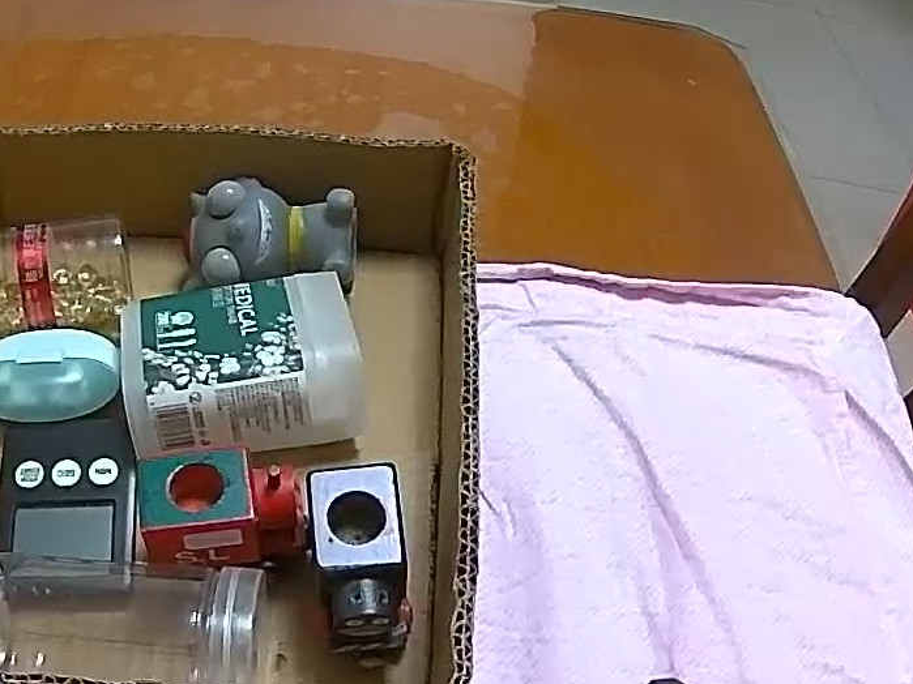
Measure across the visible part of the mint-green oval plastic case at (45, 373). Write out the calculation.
True size: about 3.6 cm
Edge pixels: (45, 329), (45, 422)
Size in pixels = 422 - 329 = 93 px
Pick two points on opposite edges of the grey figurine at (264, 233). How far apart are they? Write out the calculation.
True size: about 6.9 cm
Edge pixels: (188, 232), (354, 235)
Size in pixels = sqrt((354 - 188)^2 + (235 - 232)^2) = 166 px
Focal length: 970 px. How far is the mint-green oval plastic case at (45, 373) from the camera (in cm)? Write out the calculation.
Depth = focal length * true size / size in pixels = 970 * 3.6 / 93 = 37.5 cm
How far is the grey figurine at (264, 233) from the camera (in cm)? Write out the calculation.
Depth = focal length * true size / size in pixels = 970 * 6.9 / 166 = 40.3 cm
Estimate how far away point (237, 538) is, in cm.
30.2
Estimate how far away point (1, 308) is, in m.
0.366
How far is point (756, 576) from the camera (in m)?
0.359
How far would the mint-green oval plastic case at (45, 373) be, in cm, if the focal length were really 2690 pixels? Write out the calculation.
Depth = focal length * true size / size in pixels = 2690 * 3.6 / 93 = 104.1 cm
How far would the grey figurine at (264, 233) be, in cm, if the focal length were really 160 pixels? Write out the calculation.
Depth = focal length * true size / size in pixels = 160 * 6.9 / 166 = 6.7 cm
